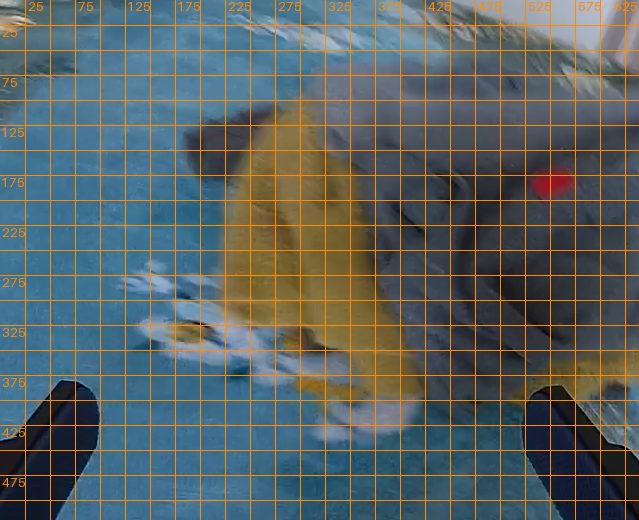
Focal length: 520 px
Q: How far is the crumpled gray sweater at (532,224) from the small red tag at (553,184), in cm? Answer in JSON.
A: {"value_cm": 2.0}
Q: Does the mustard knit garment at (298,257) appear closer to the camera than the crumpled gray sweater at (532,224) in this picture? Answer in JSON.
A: {"value": false}
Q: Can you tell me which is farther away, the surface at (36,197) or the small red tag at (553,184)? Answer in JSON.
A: {"value": "surface at (36,197)"}
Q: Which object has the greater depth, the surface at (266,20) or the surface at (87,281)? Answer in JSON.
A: {"value": "surface at (266,20)"}
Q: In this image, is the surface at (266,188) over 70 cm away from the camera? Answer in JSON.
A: {"value": false}
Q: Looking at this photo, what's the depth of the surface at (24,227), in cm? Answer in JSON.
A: {"value_cm": 30.9}
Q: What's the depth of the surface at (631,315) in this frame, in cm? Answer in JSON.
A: {"value_cm": 26.1}
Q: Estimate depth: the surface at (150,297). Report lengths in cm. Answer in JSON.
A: {"value_cm": 29.7}
